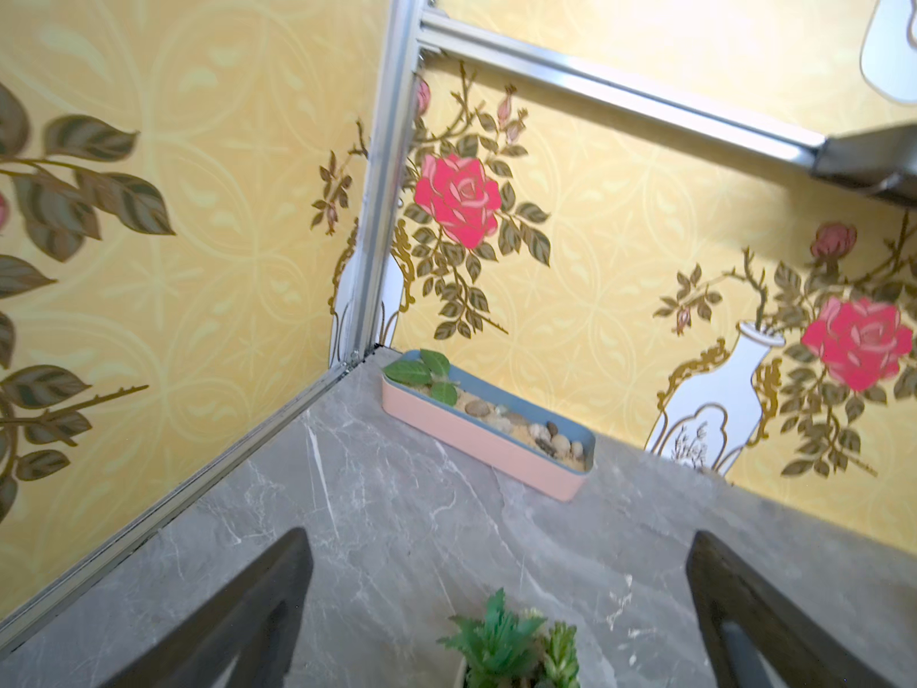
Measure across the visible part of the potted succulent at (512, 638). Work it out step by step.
True size ≈ 8.3 cm
Edge pixels: (441, 638), (574, 638)
Size in the image = 574 − 441 = 133 px
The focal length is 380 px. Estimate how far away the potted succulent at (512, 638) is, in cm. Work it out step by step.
Depth = focal length × true size / size in the image = 380 × 8.3 / 133 = 23.7 cm
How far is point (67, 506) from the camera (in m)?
0.269
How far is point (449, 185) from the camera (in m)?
0.538
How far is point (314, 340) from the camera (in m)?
0.515
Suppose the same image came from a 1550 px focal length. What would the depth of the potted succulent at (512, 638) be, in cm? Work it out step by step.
Depth = focal length × true size / size in the image = 1550 × 8.3 / 133 = 96.7 cm
